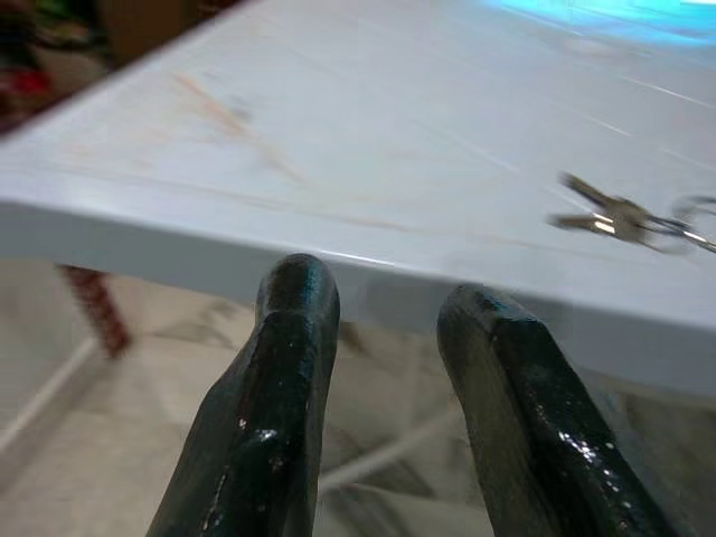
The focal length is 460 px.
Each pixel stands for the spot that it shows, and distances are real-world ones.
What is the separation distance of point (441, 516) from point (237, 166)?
0.79 meters

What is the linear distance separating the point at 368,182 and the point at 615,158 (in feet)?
0.54

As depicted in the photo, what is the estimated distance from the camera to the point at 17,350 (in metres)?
0.81

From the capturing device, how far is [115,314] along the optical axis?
3.207 feet

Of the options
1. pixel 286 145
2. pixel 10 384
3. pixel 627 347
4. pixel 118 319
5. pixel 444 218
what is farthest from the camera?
pixel 118 319

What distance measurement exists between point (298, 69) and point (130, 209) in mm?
215

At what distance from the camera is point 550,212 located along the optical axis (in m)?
0.24

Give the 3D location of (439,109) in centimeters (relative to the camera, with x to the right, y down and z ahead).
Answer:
(5.7, -11.8, 33.6)

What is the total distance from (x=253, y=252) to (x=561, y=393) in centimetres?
17.5

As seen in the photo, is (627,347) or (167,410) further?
(167,410)

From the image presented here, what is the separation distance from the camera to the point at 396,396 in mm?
977

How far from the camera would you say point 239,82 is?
1.157ft

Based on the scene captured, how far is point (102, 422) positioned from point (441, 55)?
915 millimetres

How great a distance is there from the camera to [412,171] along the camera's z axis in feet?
0.88

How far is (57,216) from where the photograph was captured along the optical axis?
0.23m

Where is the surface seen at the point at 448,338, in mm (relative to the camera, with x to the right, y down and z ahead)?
(19, 16, 103)

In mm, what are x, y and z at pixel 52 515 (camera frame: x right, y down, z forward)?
(-544, 432, 797)

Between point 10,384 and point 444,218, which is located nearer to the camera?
point 444,218

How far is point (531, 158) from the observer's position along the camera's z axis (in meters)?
0.29

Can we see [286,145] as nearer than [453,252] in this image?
No

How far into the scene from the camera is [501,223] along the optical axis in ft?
0.77

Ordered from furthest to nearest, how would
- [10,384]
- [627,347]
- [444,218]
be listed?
1. [10,384]
2. [444,218]
3. [627,347]

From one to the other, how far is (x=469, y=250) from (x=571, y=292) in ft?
0.16
